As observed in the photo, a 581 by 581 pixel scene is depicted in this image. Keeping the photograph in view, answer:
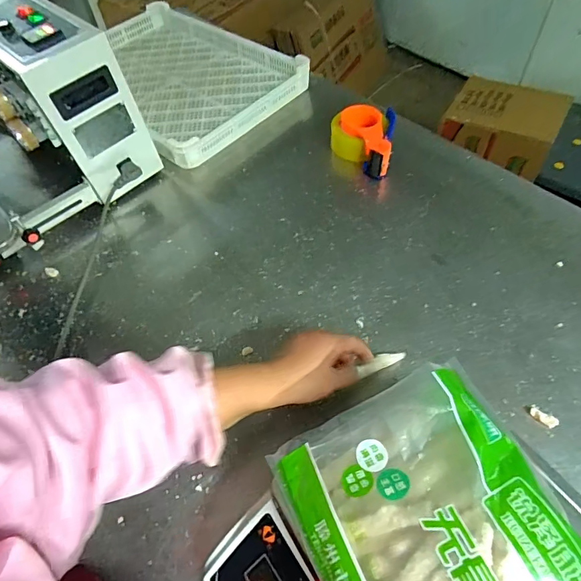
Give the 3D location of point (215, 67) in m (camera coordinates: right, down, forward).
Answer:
(-0.192, -0.568, 1.063)

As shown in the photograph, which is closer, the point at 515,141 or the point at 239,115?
the point at 239,115

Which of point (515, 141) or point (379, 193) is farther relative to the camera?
point (515, 141)

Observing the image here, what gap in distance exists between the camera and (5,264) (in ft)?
2.428

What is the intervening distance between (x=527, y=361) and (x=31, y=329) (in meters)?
0.753

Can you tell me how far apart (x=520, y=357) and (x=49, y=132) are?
789mm

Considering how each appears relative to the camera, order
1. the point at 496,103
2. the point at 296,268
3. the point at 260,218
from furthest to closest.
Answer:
the point at 496,103
the point at 260,218
the point at 296,268

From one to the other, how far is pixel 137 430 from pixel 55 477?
0.071 m

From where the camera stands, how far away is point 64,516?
0.991 feet

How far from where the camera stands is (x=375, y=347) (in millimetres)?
600

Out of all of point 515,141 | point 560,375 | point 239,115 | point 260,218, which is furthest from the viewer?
point 515,141

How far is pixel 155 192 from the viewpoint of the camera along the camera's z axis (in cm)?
85.0

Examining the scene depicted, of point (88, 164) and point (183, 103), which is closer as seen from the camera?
point (88, 164)

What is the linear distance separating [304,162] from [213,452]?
2.021 feet

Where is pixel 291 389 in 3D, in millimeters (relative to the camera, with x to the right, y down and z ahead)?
(1, 108, 456)

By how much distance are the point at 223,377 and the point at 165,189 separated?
1.761 ft

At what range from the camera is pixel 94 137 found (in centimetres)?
71.5

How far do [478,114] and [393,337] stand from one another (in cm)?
128.3

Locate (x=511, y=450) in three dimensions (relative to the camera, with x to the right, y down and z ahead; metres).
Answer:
(0.187, 0.136, 0.353)

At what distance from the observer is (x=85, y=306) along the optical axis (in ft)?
2.233

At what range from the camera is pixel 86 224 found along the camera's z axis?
0.788 meters

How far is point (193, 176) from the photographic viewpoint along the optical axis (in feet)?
2.823

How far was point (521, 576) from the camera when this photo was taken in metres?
0.286
